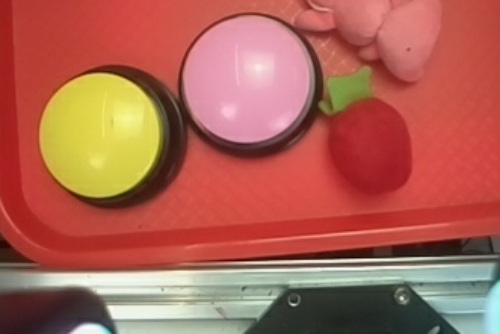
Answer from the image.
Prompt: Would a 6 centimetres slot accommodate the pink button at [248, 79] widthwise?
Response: no

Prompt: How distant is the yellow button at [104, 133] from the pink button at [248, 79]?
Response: 8.6 centimetres

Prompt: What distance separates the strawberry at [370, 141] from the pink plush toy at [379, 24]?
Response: 6.7 centimetres

